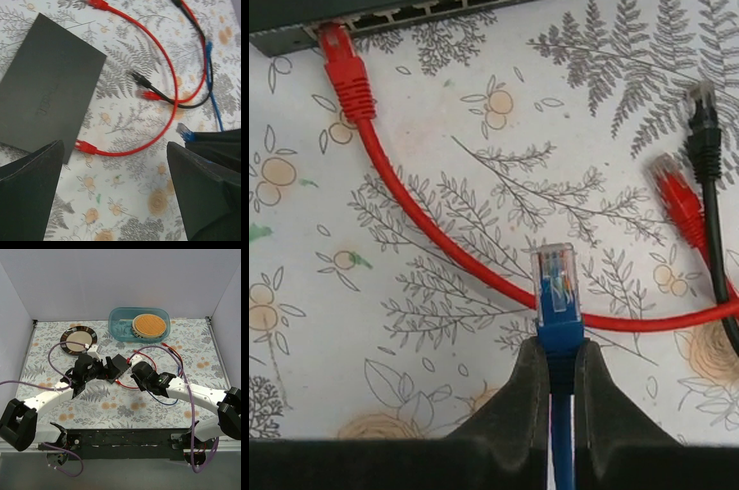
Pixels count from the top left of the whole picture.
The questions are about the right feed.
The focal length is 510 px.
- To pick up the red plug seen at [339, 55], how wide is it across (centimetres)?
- 1.3 cm.
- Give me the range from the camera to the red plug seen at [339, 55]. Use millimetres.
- 185 mm.
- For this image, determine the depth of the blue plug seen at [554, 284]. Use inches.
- 5.3 in.
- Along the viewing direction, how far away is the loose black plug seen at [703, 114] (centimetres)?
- 21.5 cm.
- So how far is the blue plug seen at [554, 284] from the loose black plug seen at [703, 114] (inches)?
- 4.9 in.
